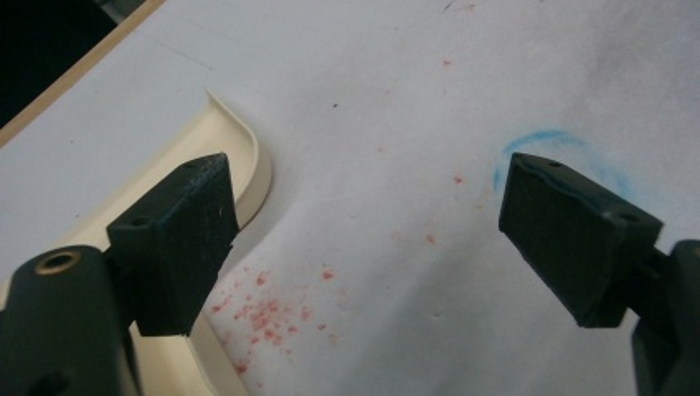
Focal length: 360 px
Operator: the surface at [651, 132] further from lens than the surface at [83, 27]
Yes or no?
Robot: No.
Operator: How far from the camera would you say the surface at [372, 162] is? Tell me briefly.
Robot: 6.8 inches, roughly.
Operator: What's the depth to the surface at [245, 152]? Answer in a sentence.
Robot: The surface at [245, 152] sits about 8.0 inches away.
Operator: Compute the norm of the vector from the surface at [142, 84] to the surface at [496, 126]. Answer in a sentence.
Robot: It's about 10.7 inches.
